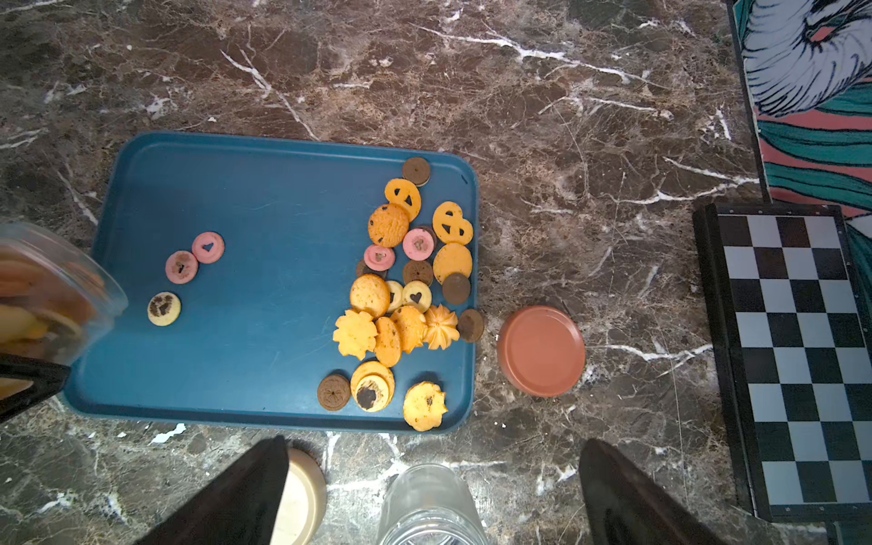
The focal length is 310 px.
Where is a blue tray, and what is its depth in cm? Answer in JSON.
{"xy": [265, 198], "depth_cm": 32.6}
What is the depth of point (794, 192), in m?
0.382
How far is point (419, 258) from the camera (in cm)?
30.7
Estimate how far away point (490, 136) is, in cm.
35.9
